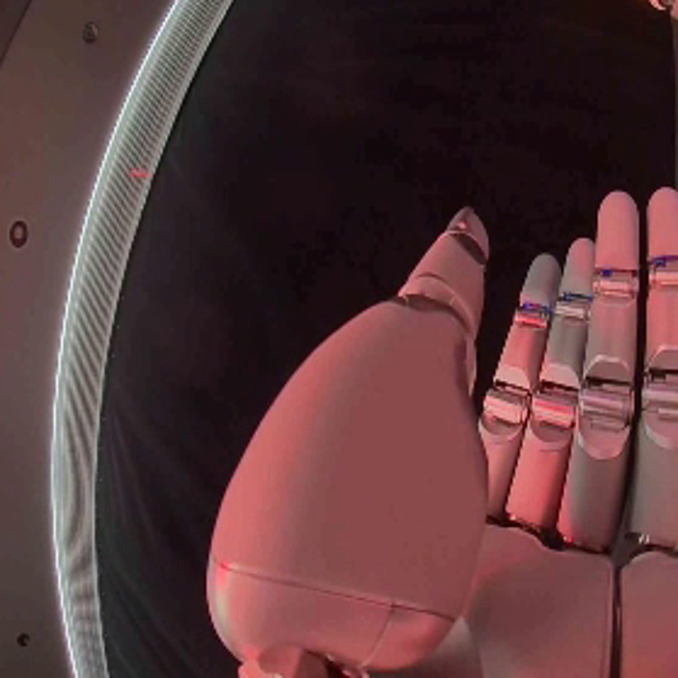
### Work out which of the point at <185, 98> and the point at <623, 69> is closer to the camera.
the point at <623, 69>

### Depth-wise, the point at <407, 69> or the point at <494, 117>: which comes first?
the point at <494, 117>

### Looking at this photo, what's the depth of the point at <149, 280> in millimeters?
995 mm

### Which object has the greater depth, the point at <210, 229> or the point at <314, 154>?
the point at <210, 229>

